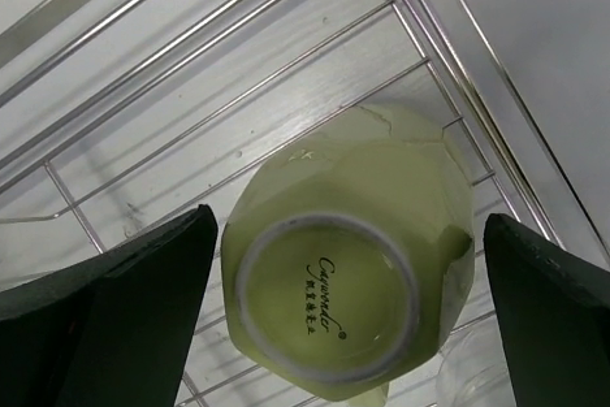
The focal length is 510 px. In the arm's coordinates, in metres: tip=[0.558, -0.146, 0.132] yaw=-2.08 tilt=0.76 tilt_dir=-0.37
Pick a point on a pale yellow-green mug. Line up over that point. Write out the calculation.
Pale yellow-green mug: pixel (349, 243)
Where the gripper would land: (348, 222)
Error right in the image ≈ 0.004 m
Error up in the image ≈ 0.000 m
Image right, in the arm's axes = (cos(yaw), sin(yaw)) = (cos(-2.08), sin(-2.08)) = (-0.487, -0.873)
Image up, in the arm's axes = (-sin(yaw), cos(yaw)) = (0.873, -0.487)
Move = error right × image right + error up × image up = 0.004 × (-0.487, -0.873) + 0.000 × (0.873, -0.487) = (-0.002, -0.003) m
New position = tip + move = (0.558, -0.146) + (-0.002, -0.003) = (0.556, -0.149) m
Length of the move = √((-0.002)² + (-0.003)²) = 0.004 m
Lined up before the move (within 0.02 m)? 0.004 < 0.02, so yes
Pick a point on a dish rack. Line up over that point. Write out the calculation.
Dish rack: pixel (134, 109)
Where the gripper would land: (348, 222)
Error right in the image ≈ -0.140 m
Error up in the image ≈ 0.029 m
Image right, in the arm's axes = (cos(yaw), sin(yaw)) = (cos(-2.08), sin(-2.08)) = (-0.487, -0.873)
Image up, in the arm's axes = (-sin(yaw), cos(yaw)) = (0.873, -0.487)
Move = error right × image right + error up × image up = -0.140 × (-0.487, -0.873) + 0.029 × (0.873, -0.487) = (0.093, 0.108) m
New position = tip + move = (0.558, -0.146) + (0.093, 0.108) = (0.651, -0.038) m
Length of the move = √(0.093² + 0.108²) = 0.143 m
Lined up before the move (within 0.02 m)? 0.143 ≥ 0.02, so no
